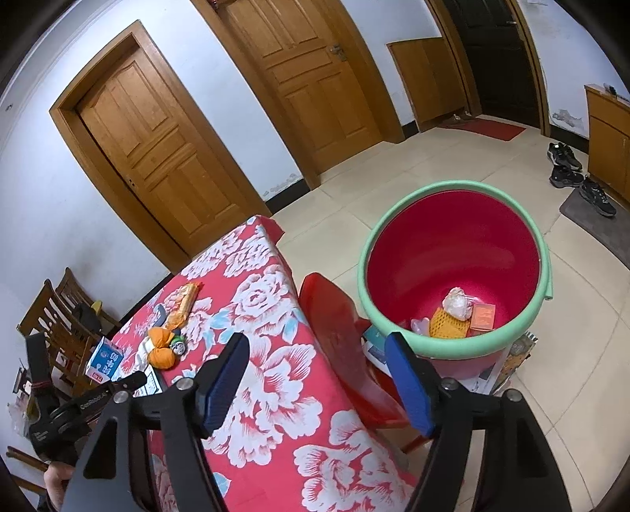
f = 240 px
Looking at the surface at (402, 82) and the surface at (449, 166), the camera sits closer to the surface at (449, 166).
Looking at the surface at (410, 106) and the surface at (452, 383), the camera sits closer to the surface at (452, 383).
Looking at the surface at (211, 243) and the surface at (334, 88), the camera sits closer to the surface at (334, 88).
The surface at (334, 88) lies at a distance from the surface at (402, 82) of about 59 centimetres.
